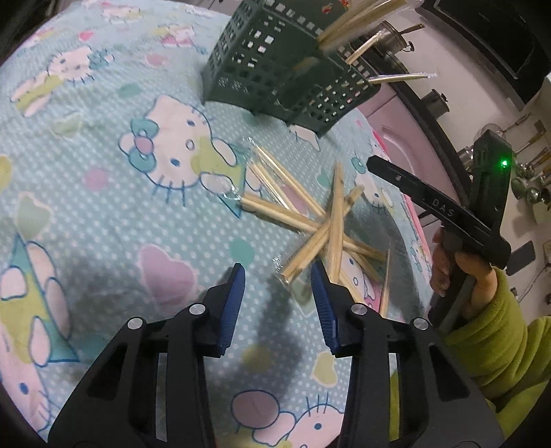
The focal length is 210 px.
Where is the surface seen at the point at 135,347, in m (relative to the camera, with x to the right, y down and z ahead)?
(-0.048, 0.044, 0.051)

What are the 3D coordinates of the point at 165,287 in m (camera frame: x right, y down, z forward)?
(-0.057, 0.036, 0.096)

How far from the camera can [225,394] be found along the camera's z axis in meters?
0.086

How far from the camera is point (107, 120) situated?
106 mm

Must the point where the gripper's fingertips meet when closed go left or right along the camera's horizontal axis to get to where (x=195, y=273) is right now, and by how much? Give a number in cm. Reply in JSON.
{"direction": "left", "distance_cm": 4.4}

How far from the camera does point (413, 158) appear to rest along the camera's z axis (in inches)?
19.85

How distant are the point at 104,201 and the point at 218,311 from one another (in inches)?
3.47

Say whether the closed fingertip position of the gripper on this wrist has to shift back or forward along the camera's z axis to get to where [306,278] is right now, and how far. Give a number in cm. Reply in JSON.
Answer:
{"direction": "forward", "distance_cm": 2.5}

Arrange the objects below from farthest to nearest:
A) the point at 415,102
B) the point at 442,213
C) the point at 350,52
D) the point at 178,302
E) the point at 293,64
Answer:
1. the point at 415,102
2. the point at 350,52
3. the point at 293,64
4. the point at 442,213
5. the point at 178,302

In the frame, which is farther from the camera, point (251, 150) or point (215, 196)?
point (251, 150)

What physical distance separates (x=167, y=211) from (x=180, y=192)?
0.017 metres

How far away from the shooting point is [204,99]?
172 mm

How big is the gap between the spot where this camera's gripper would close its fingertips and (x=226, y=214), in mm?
50

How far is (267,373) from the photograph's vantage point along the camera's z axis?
0.105 metres

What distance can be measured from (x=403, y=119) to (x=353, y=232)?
1.707 ft

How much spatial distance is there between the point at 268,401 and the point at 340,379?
0.225ft

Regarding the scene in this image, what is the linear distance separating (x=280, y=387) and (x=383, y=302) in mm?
147

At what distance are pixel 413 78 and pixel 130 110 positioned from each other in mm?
286

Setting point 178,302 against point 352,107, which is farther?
point 352,107

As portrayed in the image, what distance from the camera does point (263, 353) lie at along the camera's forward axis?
11.1 cm

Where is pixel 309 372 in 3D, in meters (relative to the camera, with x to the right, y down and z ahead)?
(0.024, 0.107, 0.120)

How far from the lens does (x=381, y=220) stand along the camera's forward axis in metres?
0.283

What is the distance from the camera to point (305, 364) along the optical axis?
12.2 cm

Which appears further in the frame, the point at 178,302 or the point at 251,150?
the point at 251,150

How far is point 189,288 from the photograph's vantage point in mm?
104

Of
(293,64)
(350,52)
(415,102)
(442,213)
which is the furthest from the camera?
(415,102)

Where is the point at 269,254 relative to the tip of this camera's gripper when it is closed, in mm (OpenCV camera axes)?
(-4, -11, 15)
